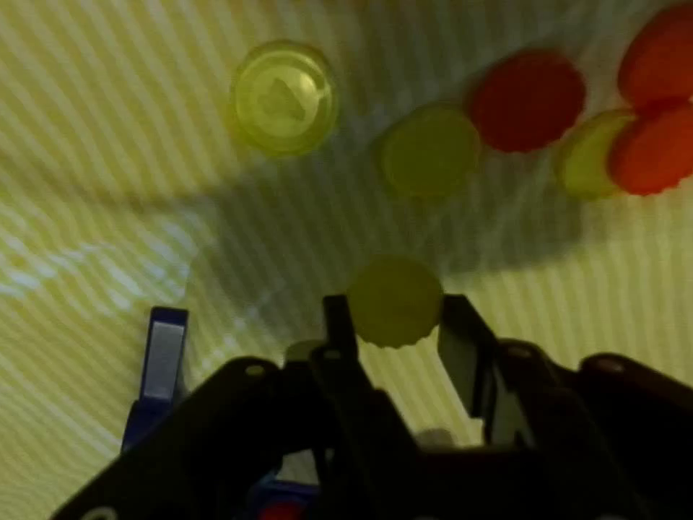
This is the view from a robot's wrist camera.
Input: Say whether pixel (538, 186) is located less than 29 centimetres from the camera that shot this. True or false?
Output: true
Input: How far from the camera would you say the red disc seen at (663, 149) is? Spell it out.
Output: eighteen centimetres
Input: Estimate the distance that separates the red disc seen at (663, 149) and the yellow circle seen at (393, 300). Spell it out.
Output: ten centimetres
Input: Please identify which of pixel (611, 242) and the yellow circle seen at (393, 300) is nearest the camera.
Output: the yellow circle seen at (393, 300)
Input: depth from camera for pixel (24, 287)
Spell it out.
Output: nineteen centimetres
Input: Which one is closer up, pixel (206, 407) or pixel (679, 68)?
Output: pixel (206, 407)
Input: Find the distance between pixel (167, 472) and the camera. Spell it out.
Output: nine centimetres
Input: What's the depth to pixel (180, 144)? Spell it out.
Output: sixteen centimetres
